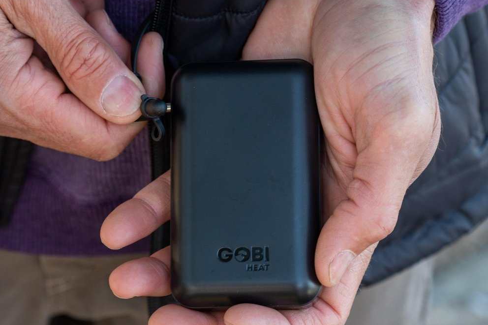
The width across the black battery pack works out to 6.1 centimeters.
Along its longest axis, the black battery pack measures 10.0 centimeters.
